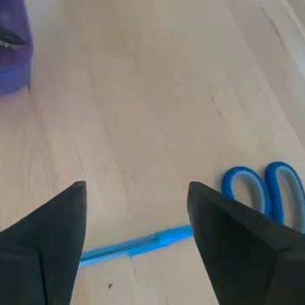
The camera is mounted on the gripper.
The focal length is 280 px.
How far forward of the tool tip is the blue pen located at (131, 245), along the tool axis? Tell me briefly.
0.066 meters forward.
